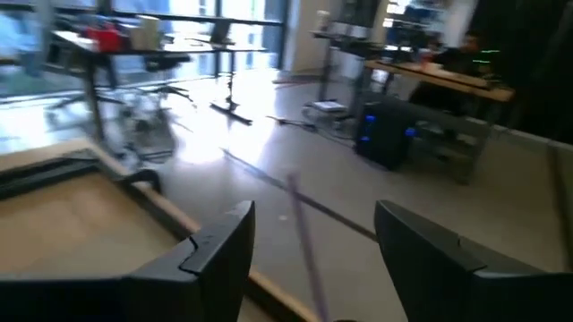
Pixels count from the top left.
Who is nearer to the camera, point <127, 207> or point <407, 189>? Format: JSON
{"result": "point <127, 207>"}
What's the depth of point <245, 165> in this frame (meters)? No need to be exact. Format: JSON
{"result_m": 2.6}
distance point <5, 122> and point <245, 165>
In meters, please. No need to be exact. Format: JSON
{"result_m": 2.0}
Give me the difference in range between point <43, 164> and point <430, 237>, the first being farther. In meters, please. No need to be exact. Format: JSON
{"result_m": 0.5}
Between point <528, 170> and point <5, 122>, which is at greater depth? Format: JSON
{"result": "point <528, 170>"}
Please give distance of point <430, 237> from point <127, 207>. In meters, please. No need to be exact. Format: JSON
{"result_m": 0.6}
